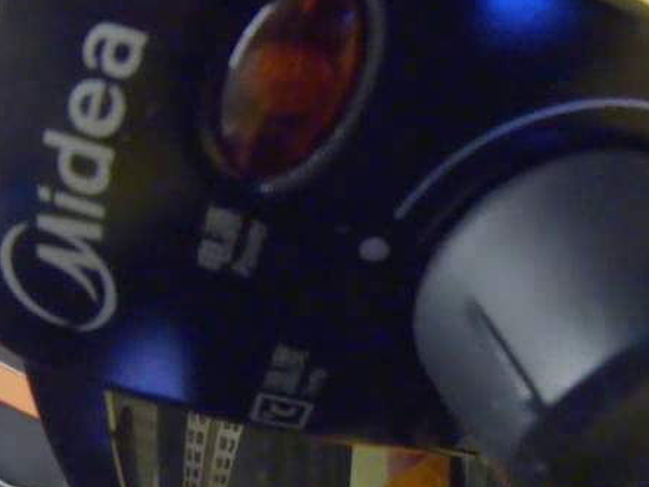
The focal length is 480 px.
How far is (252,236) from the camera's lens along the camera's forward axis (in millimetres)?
37

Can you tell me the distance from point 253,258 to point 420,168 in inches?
0.61

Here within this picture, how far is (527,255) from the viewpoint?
0.031 m

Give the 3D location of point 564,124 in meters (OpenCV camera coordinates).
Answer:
(0.017, -0.011, 0.031)

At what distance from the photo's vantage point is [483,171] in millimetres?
34

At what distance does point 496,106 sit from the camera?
0.031 m

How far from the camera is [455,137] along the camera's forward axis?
0.107 ft

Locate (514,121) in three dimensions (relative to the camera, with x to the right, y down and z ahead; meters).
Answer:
(0.013, -0.010, 0.032)

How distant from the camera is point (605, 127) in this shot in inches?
1.22

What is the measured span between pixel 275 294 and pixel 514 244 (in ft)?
0.066

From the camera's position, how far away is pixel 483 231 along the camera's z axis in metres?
0.034

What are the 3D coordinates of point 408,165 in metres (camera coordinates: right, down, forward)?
(0.006, -0.006, 0.034)

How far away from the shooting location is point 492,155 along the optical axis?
0.108 ft

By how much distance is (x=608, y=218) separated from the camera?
0.094 ft
